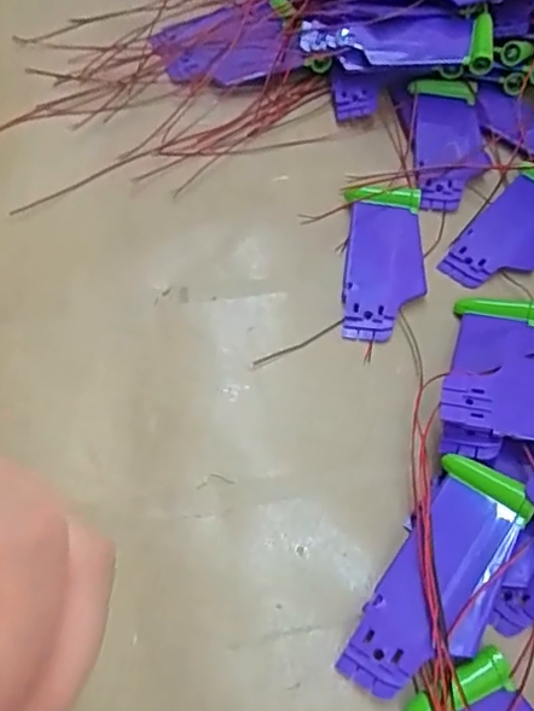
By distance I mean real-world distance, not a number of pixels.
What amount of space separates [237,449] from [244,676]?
8.6 centimetres

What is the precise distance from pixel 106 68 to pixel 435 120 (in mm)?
190

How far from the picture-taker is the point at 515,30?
383 millimetres

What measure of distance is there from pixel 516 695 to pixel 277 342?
0.546ft

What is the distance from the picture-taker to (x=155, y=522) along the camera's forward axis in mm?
253

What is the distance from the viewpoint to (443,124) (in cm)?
39.9

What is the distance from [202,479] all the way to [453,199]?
0.199 m

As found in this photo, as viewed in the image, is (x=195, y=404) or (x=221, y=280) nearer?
(x=195, y=404)

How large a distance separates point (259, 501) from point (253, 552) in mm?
20

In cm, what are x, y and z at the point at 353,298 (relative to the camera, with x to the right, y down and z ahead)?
(4.0, -2.5, 31.3)

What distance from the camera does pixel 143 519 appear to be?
0.830ft

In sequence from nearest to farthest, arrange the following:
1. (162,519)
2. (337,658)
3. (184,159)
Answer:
(337,658) < (162,519) < (184,159)

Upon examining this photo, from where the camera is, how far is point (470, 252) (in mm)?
330

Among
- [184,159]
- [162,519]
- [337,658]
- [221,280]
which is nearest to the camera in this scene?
[337,658]

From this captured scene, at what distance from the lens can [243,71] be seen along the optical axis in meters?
0.398

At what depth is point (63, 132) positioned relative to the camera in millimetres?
372

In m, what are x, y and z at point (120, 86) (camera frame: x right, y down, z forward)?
(-0.081, -0.150, 0.399)

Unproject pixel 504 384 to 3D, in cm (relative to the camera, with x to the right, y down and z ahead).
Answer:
(9.5, 1.2, 26.6)

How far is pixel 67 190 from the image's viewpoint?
35.4 cm

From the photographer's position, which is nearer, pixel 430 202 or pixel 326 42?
pixel 430 202

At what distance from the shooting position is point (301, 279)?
1.062 feet

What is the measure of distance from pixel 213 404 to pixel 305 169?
15.2 cm
